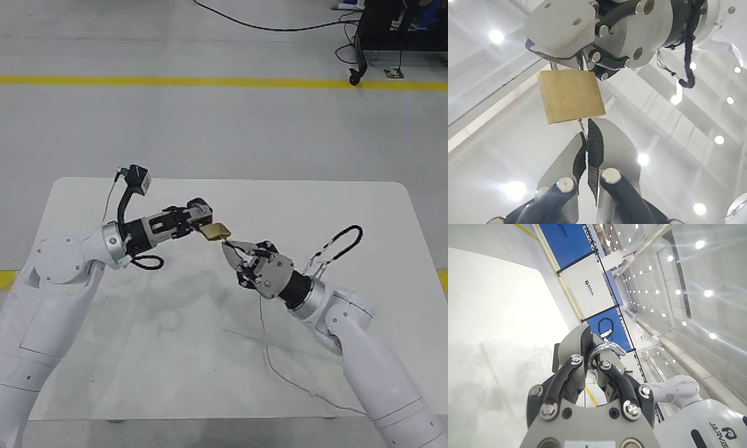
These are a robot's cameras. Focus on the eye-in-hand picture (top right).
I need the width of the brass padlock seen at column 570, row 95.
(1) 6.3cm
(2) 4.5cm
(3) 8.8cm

(2) 4.5cm

